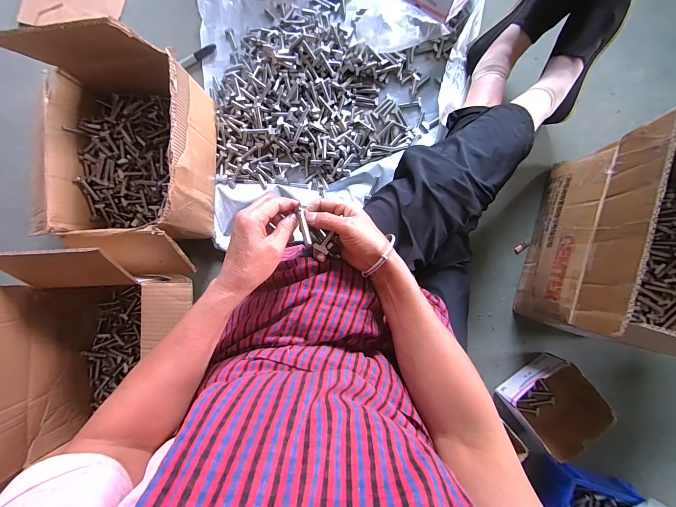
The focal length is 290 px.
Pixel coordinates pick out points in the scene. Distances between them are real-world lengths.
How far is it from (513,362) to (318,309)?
0.550 m

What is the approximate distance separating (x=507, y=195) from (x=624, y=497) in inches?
24.90

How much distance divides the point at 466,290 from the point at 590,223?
0.266 m

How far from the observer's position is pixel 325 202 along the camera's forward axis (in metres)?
0.363

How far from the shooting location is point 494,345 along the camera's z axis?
2.137ft

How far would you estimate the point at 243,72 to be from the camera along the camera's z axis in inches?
27.03

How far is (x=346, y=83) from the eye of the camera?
0.666 meters

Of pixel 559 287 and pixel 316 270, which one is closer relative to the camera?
pixel 316 270

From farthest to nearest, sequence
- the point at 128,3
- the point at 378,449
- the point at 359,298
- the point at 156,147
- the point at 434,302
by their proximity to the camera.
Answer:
the point at 128,3
the point at 156,147
the point at 434,302
the point at 359,298
the point at 378,449

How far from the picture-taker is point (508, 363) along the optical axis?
2.119 ft

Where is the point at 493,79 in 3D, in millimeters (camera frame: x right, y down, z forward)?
(313, -350, 577)

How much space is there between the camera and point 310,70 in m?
0.646

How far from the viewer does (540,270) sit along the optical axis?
1.901 feet

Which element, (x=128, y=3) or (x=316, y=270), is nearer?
(x=316, y=270)

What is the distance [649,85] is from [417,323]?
2.789 ft

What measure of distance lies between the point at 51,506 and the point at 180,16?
97.9 cm

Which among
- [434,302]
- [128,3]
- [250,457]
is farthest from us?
[128,3]

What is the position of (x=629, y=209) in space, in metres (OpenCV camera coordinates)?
(0.434, -0.066, 0.427)

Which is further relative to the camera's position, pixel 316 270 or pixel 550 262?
pixel 550 262

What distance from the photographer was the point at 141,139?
0.616 metres

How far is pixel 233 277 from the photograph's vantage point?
11.87 inches

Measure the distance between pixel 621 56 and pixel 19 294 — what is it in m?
1.378

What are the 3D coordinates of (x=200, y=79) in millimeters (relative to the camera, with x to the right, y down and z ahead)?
(-341, -432, 712)
